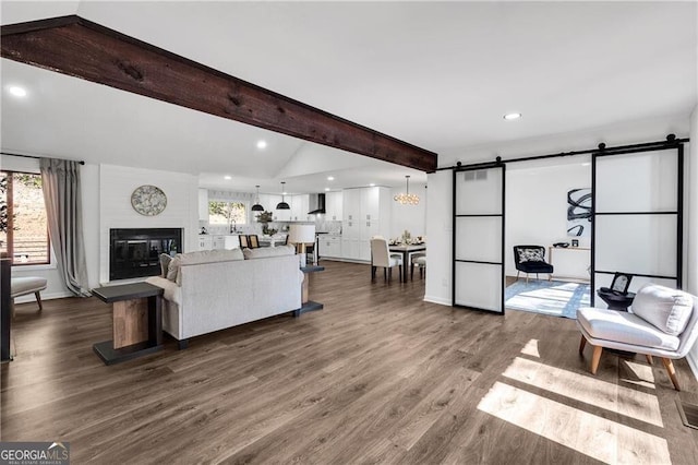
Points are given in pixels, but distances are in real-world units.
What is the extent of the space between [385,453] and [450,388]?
96cm

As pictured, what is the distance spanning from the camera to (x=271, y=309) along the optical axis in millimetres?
4164

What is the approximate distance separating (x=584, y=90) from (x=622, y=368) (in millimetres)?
2533

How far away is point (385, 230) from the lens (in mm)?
9930

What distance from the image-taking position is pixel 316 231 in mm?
11242

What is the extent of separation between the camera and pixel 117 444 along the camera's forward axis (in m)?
1.91

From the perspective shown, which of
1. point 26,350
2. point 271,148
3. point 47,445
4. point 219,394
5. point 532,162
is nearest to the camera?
point 47,445

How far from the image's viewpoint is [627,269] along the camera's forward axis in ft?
12.3

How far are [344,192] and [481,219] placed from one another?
6024 mm

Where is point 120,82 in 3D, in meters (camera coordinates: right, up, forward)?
(-1.40, 0.92, 2.00)

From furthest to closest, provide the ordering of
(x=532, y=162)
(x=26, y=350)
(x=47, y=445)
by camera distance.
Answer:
(x=532, y=162) → (x=26, y=350) → (x=47, y=445)

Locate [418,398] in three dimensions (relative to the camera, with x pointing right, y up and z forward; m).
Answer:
(0.52, -1.25, 2.43)

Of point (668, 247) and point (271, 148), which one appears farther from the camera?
point (271, 148)

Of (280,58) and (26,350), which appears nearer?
(280,58)

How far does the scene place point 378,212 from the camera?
9.59 metres

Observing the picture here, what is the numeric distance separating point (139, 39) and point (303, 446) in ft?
8.72

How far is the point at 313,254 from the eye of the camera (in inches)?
376

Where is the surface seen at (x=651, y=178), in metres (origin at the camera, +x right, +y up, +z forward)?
(3.36, 0.60, 3.60)

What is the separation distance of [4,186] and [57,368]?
13.9ft

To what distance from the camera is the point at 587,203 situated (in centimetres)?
706

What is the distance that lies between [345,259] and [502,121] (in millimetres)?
7483

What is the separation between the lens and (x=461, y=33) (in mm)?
1946
